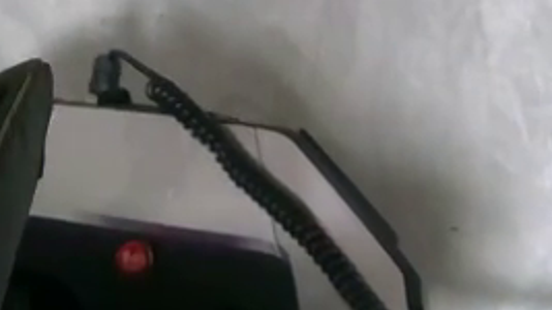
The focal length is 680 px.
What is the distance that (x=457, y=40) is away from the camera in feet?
2.57

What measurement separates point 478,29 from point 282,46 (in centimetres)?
23.1

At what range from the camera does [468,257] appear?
2.611ft

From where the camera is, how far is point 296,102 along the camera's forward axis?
813 mm

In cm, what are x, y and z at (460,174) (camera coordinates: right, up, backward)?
(21.0, -2.1, -78.8)

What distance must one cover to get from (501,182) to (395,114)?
142 mm

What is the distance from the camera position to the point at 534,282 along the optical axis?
788mm

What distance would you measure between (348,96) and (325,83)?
0.101 feet

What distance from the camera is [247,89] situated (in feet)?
2.69

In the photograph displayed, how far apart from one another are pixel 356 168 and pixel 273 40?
0.18 metres

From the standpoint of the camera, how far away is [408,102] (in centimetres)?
79.0

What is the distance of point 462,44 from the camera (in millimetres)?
782

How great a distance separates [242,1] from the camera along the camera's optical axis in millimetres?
820

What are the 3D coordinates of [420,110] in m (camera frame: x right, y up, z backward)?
(0.166, 0.053, -0.788)

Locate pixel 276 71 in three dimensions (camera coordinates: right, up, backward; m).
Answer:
(-0.002, 0.103, -0.813)

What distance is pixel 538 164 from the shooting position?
2.523ft

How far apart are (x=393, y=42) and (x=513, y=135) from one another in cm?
17.2
